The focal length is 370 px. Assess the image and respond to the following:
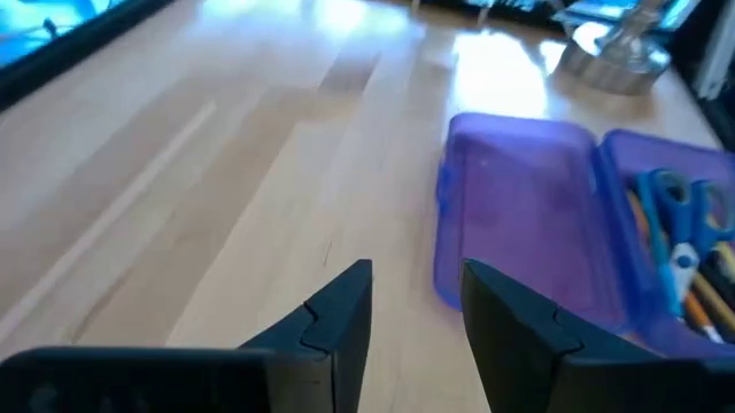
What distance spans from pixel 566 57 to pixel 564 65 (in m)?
0.01

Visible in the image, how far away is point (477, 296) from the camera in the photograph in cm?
8.9

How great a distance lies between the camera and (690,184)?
13.78 inches

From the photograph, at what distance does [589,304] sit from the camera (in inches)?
10.38

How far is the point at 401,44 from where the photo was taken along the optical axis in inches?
19.48

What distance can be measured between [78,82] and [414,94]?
34.0 centimetres

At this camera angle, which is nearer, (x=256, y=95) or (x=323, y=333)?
(x=323, y=333)

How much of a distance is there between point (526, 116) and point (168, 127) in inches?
14.73

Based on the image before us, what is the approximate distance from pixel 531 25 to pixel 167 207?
0.59 meters

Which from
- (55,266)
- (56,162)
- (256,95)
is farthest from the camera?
(256,95)

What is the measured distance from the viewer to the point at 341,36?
48.7cm

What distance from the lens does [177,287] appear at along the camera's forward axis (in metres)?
0.24

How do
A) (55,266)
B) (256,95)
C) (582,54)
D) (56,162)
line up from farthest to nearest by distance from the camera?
(582,54) > (256,95) > (56,162) > (55,266)

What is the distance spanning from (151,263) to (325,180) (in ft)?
0.47

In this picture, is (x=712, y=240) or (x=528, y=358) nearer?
(x=528, y=358)

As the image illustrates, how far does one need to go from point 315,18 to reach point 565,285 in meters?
0.45

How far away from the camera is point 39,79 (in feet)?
1.15

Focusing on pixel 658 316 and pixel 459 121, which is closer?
pixel 658 316

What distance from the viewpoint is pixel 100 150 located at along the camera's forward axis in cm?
30.7

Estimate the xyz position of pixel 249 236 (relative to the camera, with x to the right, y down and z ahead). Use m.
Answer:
(-0.088, 0.019, 0.270)

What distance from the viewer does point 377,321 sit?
241 mm

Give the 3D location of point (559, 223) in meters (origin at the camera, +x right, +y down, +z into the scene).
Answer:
(0.160, 0.010, 0.315)

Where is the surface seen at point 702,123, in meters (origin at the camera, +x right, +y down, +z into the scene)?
(0.420, -0.111, 0.466)
